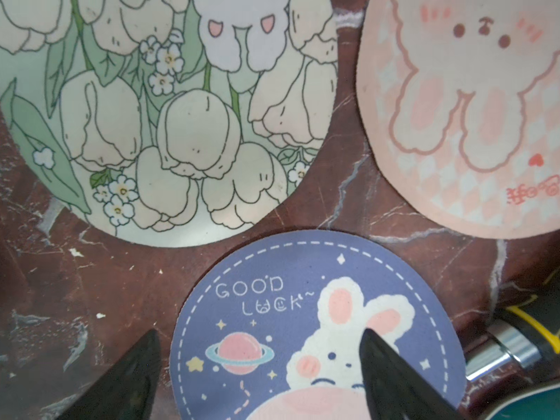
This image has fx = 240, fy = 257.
pixel x=243, y=362 behind pixel x=445, y=30 (depth): 0.9 in
line length pixel x=243, y=362 to pixel x=445, y=30: 8.3 in
range to pixel x=399, y=222: 5.8 in
pixel x=4, y=126 camera distance: 4.6 in
